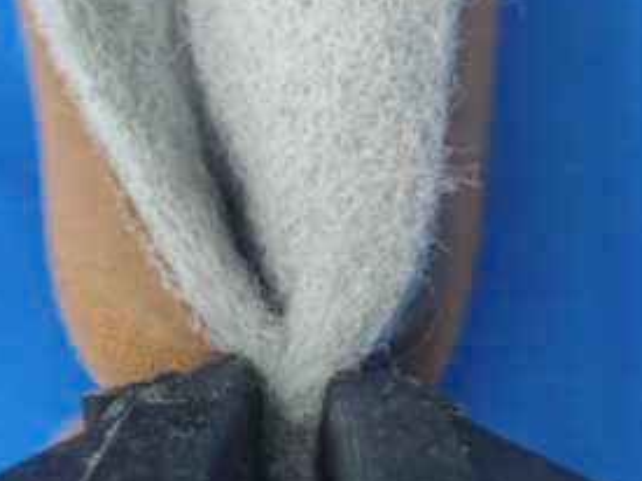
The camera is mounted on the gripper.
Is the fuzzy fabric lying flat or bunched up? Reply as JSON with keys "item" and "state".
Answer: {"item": "fuzzy fabric", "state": "bunched up"}
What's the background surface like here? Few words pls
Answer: Plain bright blue surface
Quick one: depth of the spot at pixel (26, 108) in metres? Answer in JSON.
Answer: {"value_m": 0.187}
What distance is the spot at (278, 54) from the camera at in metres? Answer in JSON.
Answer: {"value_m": 0.157}
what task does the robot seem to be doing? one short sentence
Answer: The gripper seems to be picking up or moving a piece of light grey fuzzy cloth.
